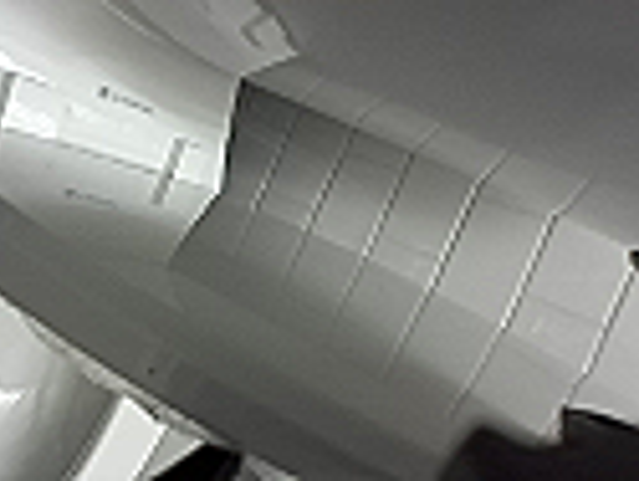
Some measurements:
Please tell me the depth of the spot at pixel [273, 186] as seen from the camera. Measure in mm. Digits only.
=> 655
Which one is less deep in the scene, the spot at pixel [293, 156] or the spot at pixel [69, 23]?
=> spot at pixel [69, 23]
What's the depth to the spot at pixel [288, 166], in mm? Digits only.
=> 644
